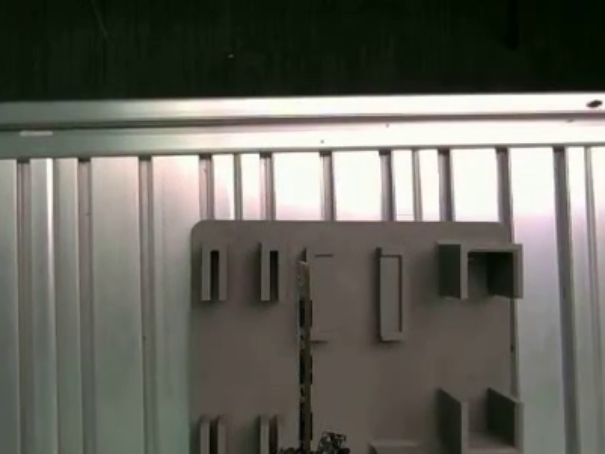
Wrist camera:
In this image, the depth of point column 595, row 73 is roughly 124.5 centimeters.
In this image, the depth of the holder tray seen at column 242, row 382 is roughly 38.0 centimeters.
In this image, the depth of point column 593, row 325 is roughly 40.8 centimeters.
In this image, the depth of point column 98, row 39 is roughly 115.3 centimeters.
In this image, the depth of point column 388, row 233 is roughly 39.0 centimeters.
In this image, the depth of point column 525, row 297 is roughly 40.5 centimeters.
